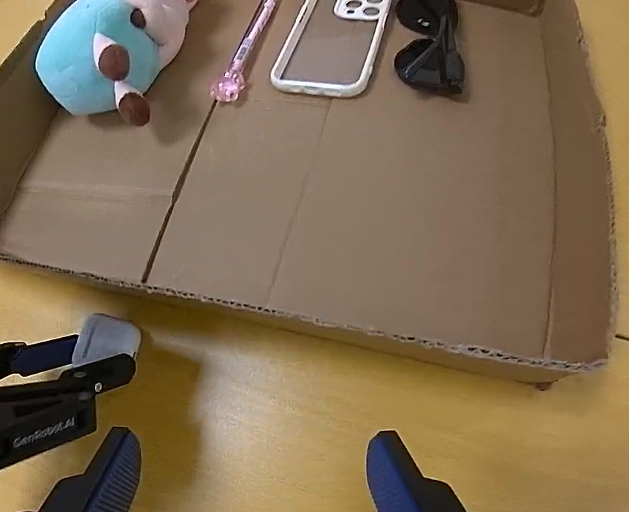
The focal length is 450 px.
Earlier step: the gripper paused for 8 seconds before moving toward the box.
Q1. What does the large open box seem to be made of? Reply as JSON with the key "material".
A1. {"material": "cardboard"}

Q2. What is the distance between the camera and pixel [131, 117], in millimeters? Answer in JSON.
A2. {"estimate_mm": 280}

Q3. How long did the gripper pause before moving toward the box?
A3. 8 seconds

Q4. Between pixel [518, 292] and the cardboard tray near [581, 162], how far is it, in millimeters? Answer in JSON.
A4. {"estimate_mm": 85}

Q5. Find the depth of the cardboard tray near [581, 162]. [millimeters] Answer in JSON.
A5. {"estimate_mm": 218}

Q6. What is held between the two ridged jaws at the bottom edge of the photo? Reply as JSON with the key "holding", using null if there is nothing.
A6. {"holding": null}

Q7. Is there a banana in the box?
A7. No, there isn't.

